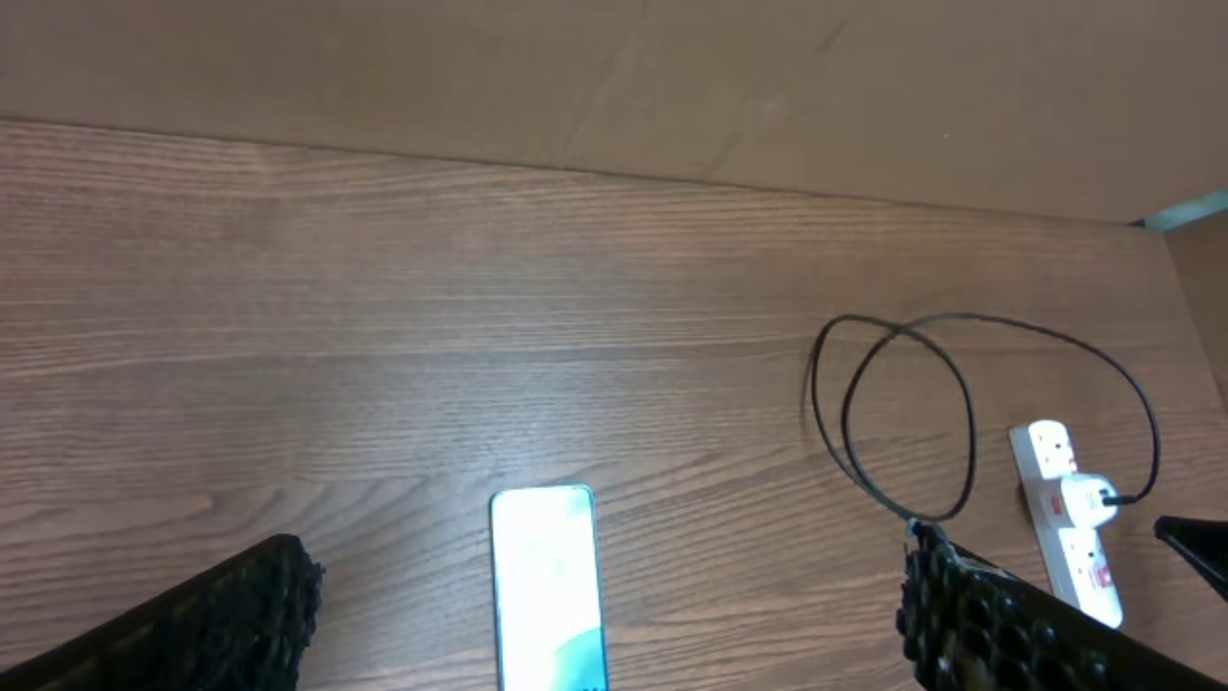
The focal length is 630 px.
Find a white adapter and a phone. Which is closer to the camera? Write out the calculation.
White adapter: pixel (1067, 492), depth ≈ 59.8 cm
Phone: pixel (543, 517), depth ≈ 45.7 cm
Depths: 45.7 < 59.8
Closer to the camera: phone
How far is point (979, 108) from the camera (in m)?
0.542
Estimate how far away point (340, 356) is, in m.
0.446
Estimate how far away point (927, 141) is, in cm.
58.4
